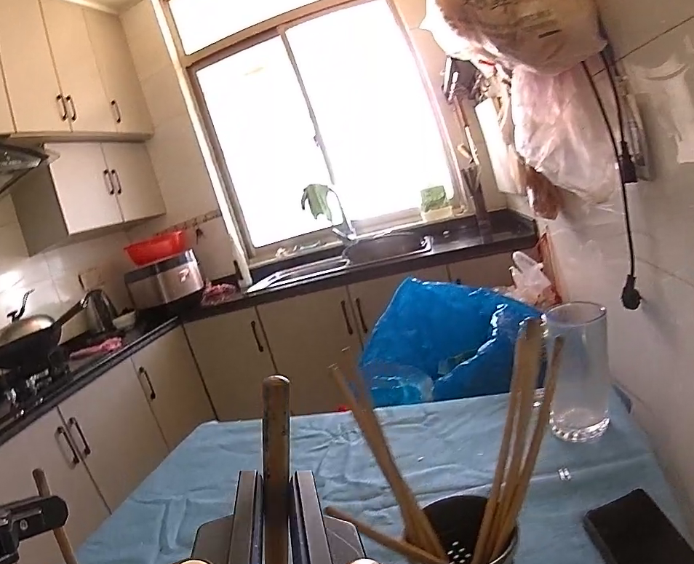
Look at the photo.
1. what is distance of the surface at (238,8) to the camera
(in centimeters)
205.0 cm
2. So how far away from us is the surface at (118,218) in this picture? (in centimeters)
187.8 cm
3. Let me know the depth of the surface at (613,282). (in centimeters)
76.2 cm
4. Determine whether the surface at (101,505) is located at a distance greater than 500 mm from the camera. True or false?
True
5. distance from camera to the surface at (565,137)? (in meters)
0.652 m
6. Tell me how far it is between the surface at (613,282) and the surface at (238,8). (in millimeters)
2215 mm
